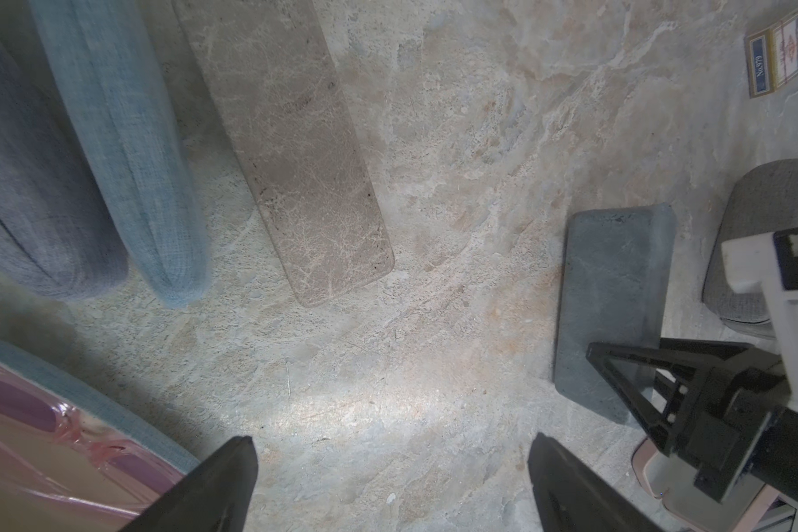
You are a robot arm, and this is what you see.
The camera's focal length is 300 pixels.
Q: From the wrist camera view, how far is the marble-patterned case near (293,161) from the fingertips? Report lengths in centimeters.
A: 14.0 centimeters
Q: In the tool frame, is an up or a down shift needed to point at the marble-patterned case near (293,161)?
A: up
